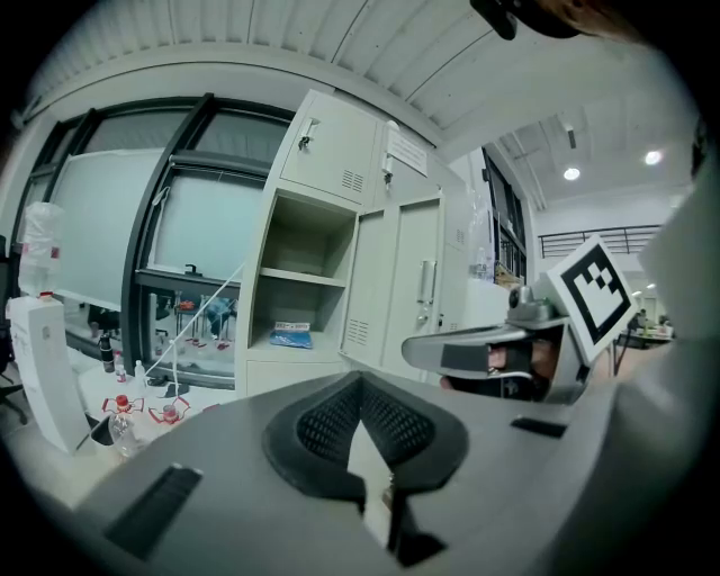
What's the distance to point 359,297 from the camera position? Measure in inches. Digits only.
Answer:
18.3
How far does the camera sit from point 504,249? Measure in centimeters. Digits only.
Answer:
286.3
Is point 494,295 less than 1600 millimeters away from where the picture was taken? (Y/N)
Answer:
Y
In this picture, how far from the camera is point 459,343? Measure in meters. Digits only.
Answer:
0.114
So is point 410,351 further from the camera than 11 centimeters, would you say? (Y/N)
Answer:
Y
